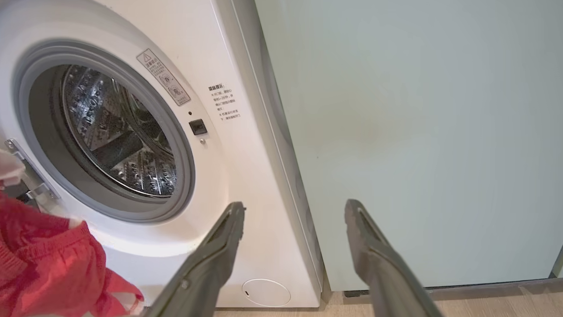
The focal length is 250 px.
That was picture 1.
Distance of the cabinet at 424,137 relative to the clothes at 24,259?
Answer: 48.4 centimeters
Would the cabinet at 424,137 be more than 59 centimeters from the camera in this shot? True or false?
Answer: False
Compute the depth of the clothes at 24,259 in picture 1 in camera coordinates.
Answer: 25.1 centimeters
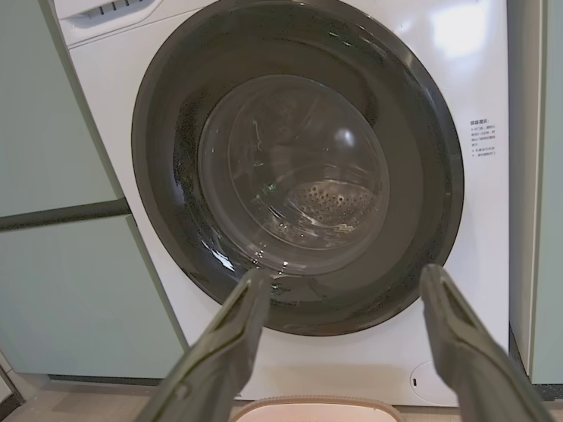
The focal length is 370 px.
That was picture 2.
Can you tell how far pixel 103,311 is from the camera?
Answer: 82.1 centimeters
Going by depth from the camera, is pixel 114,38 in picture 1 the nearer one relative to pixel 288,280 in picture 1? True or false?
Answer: True
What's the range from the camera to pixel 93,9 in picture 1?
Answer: 31.7 centimeters
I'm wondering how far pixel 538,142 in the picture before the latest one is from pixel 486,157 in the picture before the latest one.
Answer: 6.6 centimeters
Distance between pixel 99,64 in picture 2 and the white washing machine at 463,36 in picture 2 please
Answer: 50.2 centimeters
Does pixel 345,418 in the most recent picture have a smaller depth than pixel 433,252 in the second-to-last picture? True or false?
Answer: False
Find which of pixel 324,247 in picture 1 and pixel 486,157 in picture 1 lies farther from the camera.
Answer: Pixel 324,247 in picture 1
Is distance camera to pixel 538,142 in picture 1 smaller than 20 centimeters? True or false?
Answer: False
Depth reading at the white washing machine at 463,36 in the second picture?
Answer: 39.8 centimeters
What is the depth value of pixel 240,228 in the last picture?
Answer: 63.7 centimeters
